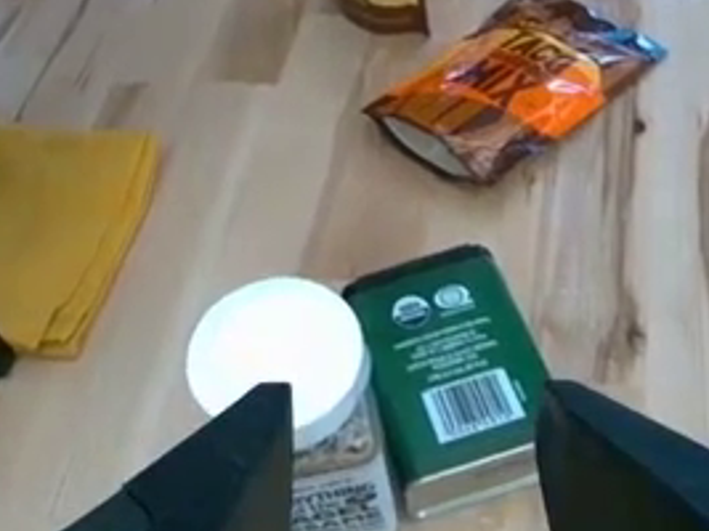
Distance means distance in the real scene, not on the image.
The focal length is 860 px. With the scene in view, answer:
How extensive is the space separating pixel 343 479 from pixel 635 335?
0.482ft

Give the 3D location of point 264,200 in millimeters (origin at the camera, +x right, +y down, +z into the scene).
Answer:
(-41, -29, 384)

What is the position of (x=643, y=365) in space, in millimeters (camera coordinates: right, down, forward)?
(106, 37, 319)

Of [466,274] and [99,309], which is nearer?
[466,274]

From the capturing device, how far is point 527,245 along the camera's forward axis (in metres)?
0.355

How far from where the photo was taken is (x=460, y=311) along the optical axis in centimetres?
30.3

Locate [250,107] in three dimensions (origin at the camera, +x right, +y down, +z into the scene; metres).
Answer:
(-0.051, -0.077, 0.418)

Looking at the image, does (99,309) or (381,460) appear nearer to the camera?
(381,460)

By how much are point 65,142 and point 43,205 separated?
0.038 metres

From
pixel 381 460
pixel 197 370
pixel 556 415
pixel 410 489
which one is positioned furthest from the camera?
pixel 410 489

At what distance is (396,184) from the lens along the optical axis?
381mm

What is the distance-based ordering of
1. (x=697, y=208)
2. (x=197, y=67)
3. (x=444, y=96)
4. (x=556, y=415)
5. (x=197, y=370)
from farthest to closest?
(x=197, y=67), (x=444, y=96), (x=697, y=208), (x=197, y=370), (x=556, y=415)

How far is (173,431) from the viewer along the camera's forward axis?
32.4cm

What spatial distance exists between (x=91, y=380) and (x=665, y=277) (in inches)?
9.06

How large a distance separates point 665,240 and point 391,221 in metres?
0.111

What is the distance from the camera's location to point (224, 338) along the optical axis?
21.8 centimetres

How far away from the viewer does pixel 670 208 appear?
35.7 centimetres

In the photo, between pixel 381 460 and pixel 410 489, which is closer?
pixel 381 460

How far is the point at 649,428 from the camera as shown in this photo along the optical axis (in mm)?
90

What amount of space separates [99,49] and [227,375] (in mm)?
303

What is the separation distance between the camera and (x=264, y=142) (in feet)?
1.327

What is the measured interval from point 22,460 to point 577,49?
11.83 inches

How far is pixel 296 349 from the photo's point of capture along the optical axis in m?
0.214
